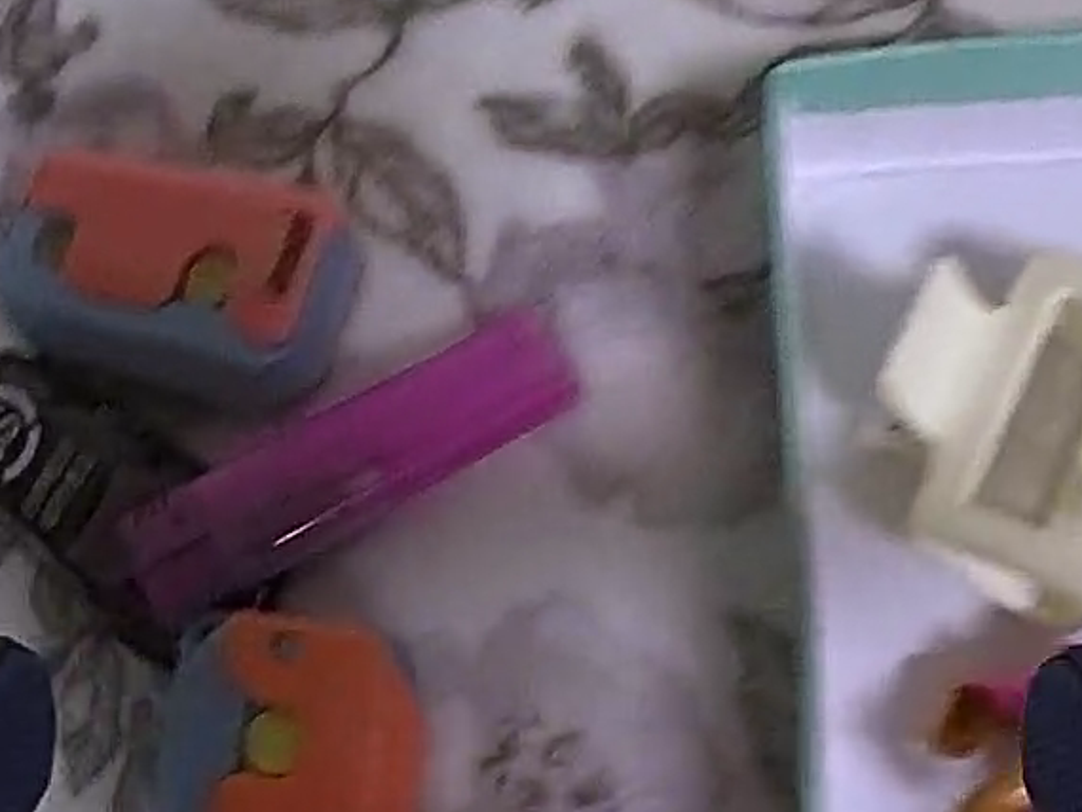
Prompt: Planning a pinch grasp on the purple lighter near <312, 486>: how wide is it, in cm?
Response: around 2.1 cm

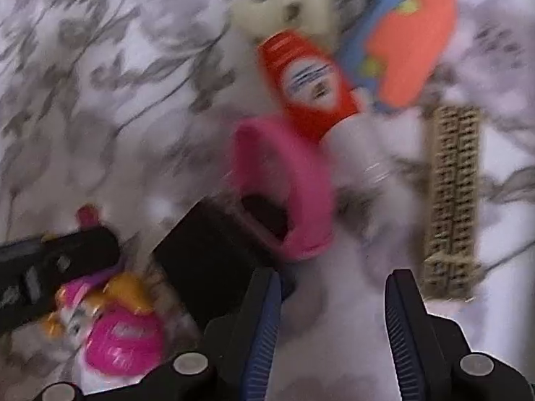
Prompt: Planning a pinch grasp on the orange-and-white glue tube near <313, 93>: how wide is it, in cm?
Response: around 2.6 cm

